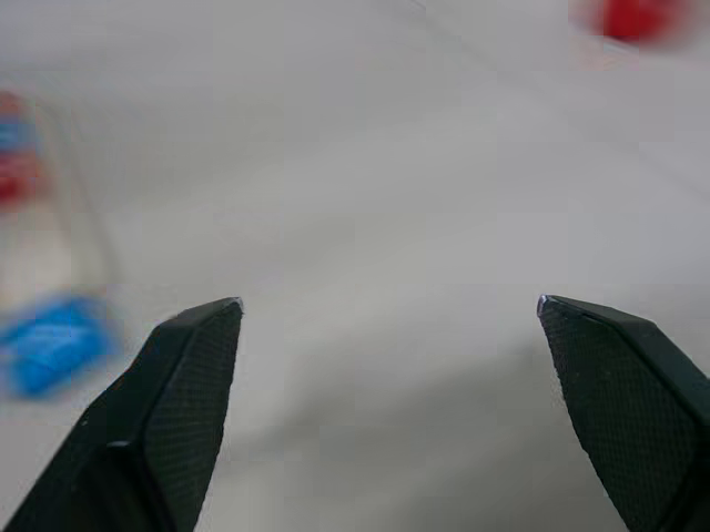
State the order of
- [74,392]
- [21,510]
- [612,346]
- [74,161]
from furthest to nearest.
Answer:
[74,161] > [74,392] > [612,346] > [21,510]

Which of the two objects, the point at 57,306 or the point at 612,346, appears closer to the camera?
the point at 612,346

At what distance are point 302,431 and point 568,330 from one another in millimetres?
63

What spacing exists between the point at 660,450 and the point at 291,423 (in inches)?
2.86

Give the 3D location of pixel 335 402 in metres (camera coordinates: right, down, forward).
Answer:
(-0.004, 0.035, 0.111)

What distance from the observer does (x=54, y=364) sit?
0.453 feet

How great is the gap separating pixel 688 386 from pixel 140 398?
0.078 meters

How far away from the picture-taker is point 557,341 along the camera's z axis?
0.310 feet

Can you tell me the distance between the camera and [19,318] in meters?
0.154

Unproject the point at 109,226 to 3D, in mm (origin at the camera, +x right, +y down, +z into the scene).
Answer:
(-103, -17, 186)

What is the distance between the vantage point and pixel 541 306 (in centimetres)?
10.1

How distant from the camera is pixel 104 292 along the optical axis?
0.164 metres

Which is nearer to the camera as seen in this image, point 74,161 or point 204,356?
point 204,356

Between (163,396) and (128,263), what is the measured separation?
12.9 centimetres

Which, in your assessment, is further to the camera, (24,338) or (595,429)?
(24,338)

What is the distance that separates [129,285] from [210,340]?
0.104 m

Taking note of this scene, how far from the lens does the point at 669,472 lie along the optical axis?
2.43 inches

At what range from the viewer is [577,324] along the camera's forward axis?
86mm

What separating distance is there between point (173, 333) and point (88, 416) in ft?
0.059

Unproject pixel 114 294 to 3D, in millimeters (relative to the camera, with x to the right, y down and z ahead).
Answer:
(-88, 11, 164)

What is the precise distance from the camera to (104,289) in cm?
16.4

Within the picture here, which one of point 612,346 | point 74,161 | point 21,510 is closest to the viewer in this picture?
point 21,510

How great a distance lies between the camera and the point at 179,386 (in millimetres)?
66
